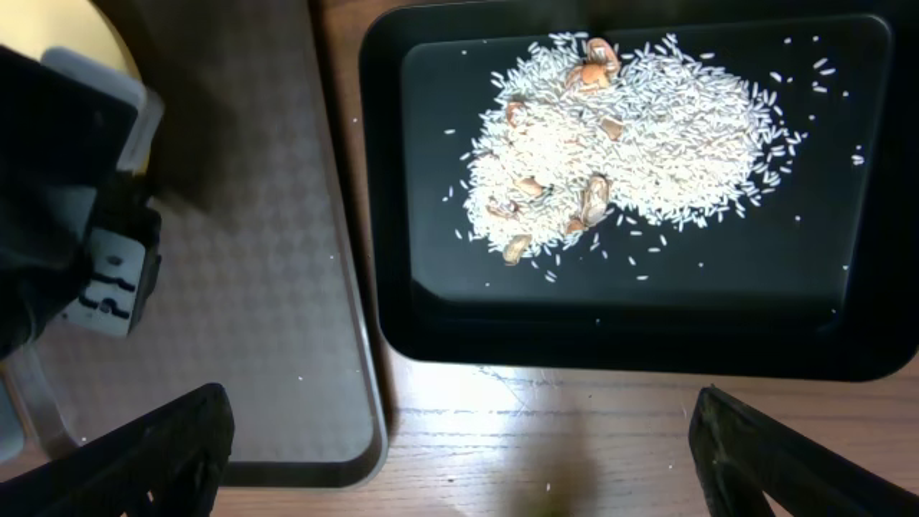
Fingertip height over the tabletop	7.7 inches.
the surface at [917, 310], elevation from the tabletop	1.3 inches.
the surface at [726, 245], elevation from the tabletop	0.0 inches.
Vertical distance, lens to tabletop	10.9 inches.
